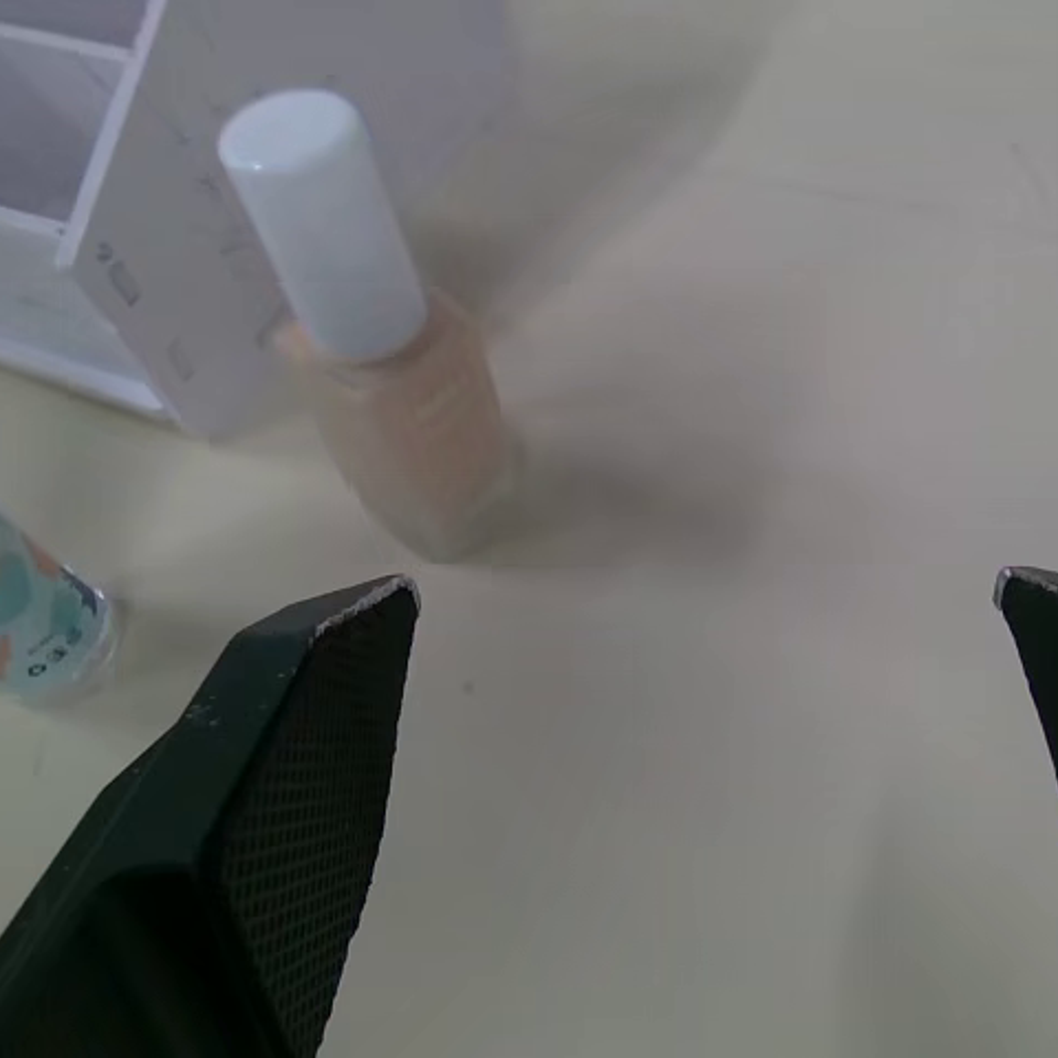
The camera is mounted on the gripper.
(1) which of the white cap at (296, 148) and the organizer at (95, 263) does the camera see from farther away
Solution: The organizer is the farther one.
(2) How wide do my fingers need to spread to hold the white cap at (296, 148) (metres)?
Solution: About 0.023 metres, judging by the image.
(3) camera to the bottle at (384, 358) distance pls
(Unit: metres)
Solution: The depth is 0.174 metres.
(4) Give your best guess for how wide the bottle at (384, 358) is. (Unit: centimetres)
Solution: I'd say 3.3 centimetres.
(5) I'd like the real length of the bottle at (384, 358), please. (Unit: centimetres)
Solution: About 10.8 centimetres.
